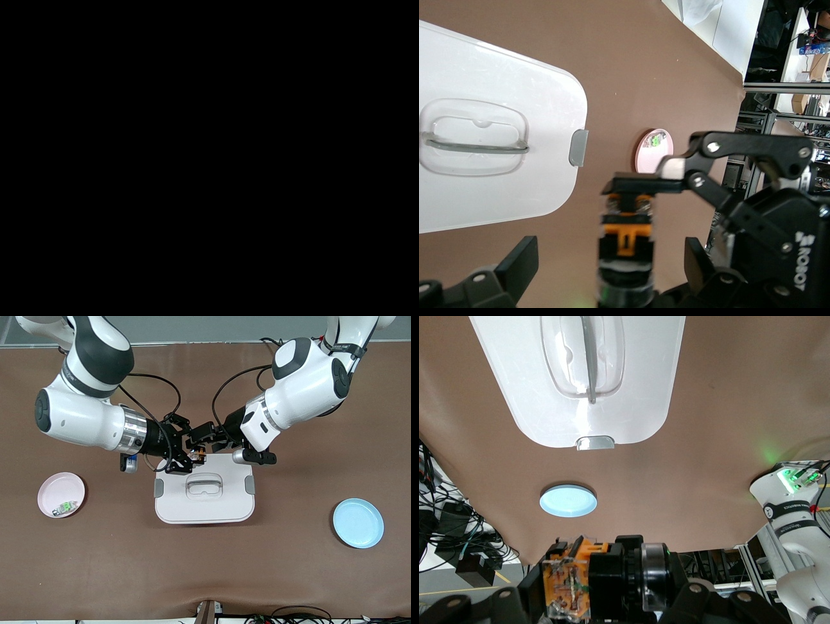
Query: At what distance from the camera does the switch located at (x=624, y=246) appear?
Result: Roughly 16.3 cm from the viewpoint.
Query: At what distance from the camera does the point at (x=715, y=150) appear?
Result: Roughly 17.1 cm from the viewpoint.
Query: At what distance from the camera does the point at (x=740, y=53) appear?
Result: Roughly 113.2 cm from the viewpoint.
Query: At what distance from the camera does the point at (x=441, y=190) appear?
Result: Roughly 29.7 cm from the viewpoint.
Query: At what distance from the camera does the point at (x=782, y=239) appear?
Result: Roughly 15.9 cm from the viewpoint.
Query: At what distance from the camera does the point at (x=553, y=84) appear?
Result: Roughly 36.9 cm from the viewpoint.
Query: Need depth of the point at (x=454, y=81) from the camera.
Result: It's roughly 28.4 cm from the lens.
